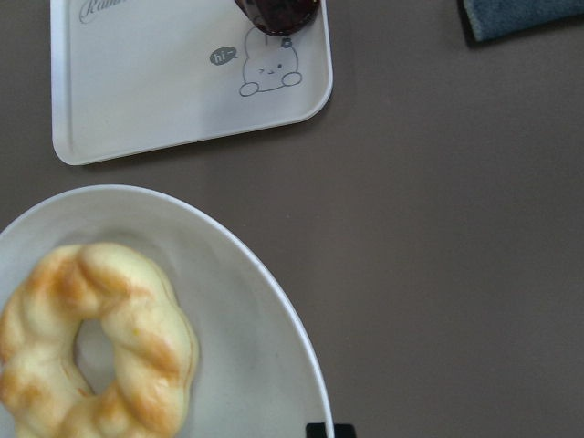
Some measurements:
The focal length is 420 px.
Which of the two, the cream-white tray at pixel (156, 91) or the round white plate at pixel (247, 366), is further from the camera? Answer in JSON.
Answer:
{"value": "cream-white tray"}
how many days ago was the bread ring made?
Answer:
i can't tell from a photo when it was made.
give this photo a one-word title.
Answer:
snacktime
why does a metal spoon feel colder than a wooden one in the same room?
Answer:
metal conducts heat away from your hand faster than wood does, so it feels colder even at the same temperature.
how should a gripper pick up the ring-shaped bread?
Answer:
grip it gently from the sides with light force so it doesn't get squashed or torn, in case it's soft.
